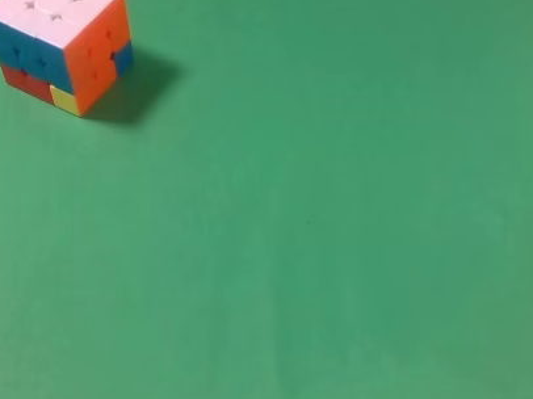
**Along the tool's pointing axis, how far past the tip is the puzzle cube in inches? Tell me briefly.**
Looking down the gripper's axis, the fingertips are behind the puzzle cube by 12.7in.

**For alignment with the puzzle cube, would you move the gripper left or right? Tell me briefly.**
The side of the gripper that the puzzle cube is on is the left.

